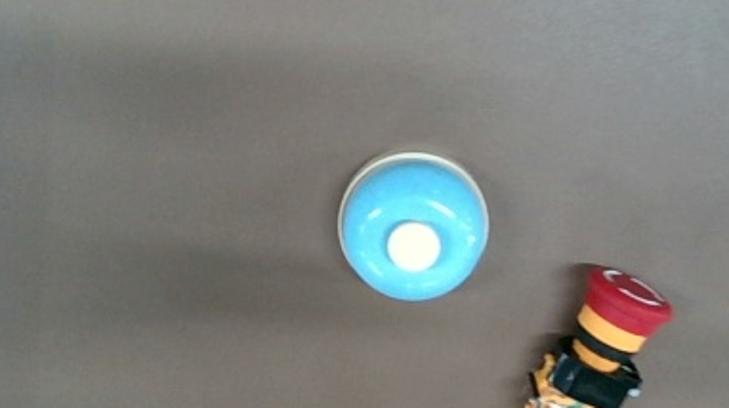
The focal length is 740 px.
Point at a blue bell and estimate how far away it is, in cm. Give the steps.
Location: (413, 227)
Edge pixels: (338, 226), (487, 226)
Apparent size = 487 - 338 = 149 px
Actual size ≈ 6.0 cm
Distance = focal length * actual size / apparent size = 740 * 6.0 / 149 = 29.8 cm
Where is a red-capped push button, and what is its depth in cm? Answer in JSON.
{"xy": [594, 361], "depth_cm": 31.7}
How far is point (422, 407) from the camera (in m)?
0.350
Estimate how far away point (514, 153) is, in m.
0.317
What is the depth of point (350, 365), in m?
0.344
